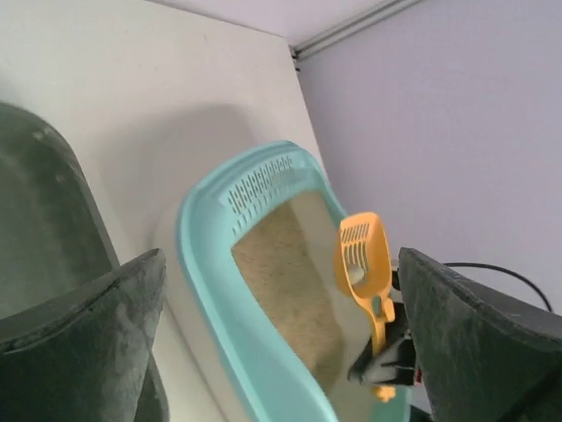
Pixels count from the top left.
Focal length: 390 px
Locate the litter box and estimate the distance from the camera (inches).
(214, 300), 15.9 inches
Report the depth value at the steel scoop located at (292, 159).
Not found
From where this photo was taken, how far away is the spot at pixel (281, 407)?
16.9 inches
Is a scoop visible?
Yep
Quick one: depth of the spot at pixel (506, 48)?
28.9 inches
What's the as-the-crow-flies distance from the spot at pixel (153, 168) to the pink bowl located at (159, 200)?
Pink bowl not visible
